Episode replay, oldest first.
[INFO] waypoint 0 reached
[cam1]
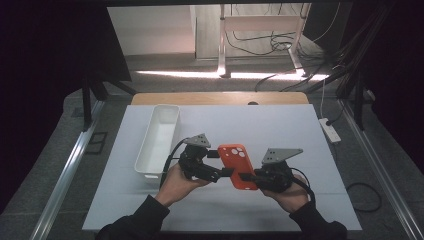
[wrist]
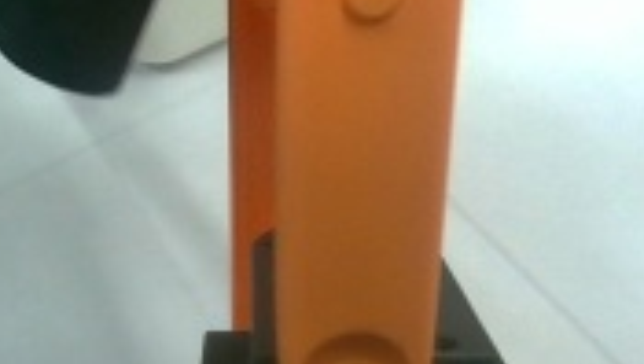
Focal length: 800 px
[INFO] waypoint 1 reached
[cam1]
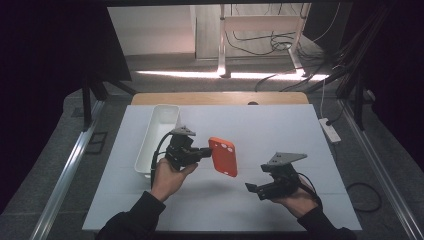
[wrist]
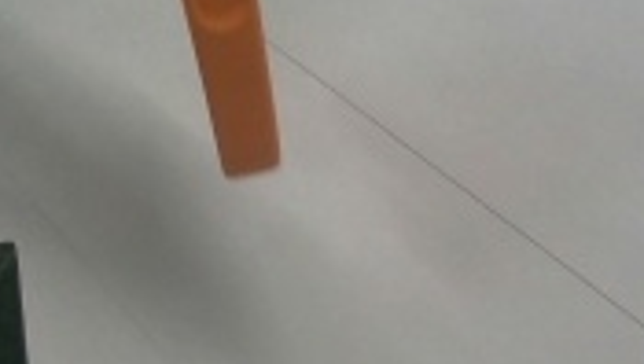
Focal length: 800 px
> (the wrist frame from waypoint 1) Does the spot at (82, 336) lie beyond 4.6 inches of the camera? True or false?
true
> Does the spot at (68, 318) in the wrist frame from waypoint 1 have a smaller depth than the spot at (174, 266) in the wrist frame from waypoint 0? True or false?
true
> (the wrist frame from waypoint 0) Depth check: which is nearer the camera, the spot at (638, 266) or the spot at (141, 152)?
the spot at (638, 266)
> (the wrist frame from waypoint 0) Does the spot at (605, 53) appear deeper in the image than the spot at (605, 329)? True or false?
true
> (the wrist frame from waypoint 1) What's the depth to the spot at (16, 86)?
10.5 inches
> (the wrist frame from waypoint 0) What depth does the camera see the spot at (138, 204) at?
11.7 inches
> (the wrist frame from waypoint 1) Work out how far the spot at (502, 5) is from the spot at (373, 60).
1.8 inches
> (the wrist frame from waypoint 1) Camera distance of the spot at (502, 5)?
10.5 inches
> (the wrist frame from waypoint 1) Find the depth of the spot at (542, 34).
10.1 inches
